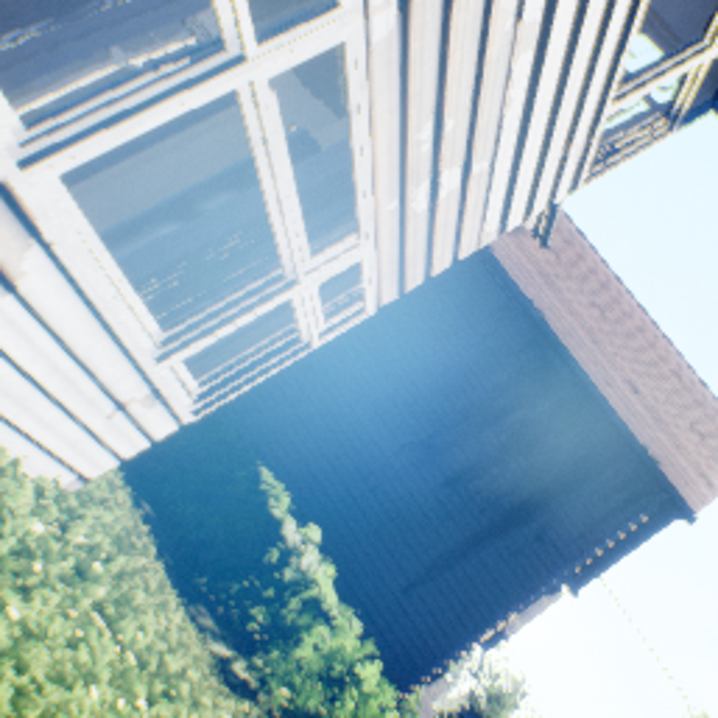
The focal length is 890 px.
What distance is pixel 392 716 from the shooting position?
11.1 m

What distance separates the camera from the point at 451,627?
47.3 feet

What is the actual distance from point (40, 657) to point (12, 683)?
1.25ft

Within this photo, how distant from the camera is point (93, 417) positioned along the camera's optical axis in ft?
18.7

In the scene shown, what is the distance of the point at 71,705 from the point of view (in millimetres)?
4402

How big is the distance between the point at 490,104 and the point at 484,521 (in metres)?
10.8

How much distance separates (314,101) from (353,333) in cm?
879

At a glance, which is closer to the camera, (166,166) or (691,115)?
(691,115)

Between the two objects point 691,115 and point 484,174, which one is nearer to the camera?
point 484,174

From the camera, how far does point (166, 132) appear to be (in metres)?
7.58

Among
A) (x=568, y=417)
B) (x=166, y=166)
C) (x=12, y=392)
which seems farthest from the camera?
(x=568, y=417)

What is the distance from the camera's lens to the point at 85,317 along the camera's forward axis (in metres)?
4.73

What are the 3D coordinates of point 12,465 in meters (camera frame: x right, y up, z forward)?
(-1.92, -0.62, 5.45)

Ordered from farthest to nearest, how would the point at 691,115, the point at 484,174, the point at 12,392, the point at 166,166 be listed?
the point at 166,166 → the point at 691,115 → the point at 484,174 → the point at 12,392

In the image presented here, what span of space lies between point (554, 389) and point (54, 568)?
39.0 ft

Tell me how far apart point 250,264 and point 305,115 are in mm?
2379

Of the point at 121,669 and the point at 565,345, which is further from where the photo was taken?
the point at 565,345

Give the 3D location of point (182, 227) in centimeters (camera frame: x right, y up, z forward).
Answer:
(-121, 94, 672)

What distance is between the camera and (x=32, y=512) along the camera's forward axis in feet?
17.6

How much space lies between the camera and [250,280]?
622cm

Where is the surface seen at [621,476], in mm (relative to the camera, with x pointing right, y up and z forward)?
(4676, -2075, 15152)

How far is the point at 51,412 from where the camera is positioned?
17.6 feet

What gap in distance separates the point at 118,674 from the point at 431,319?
1181 cm
